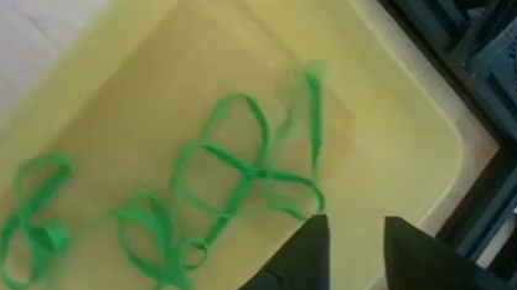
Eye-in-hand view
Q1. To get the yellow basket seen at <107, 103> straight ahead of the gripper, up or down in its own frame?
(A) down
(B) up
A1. B

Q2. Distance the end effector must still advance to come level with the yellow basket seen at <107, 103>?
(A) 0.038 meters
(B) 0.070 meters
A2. B

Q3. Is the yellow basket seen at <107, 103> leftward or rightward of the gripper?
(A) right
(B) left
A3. B

